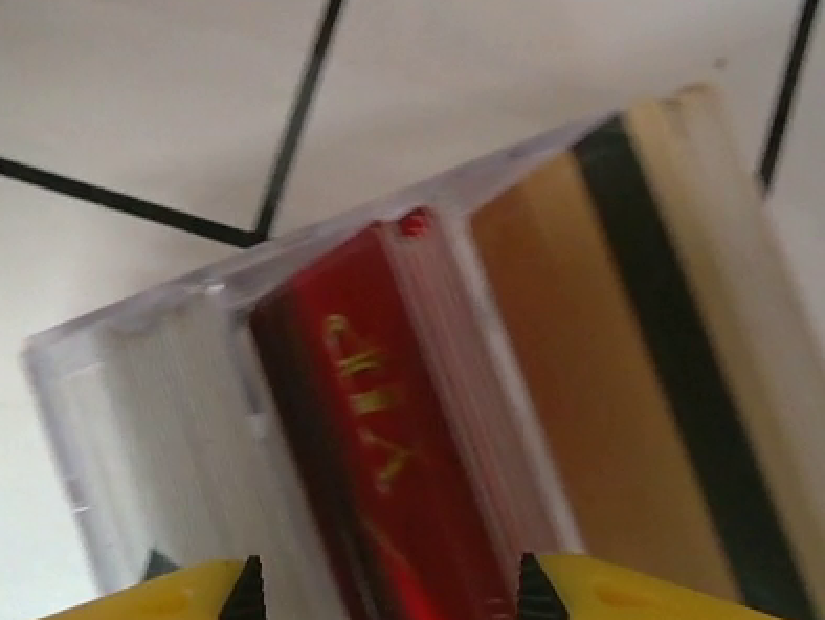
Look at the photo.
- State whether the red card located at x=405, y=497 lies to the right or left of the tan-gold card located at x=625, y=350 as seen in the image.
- Left
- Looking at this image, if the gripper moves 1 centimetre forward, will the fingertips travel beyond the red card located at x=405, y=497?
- Nope
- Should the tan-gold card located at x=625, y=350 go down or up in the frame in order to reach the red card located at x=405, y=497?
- Down
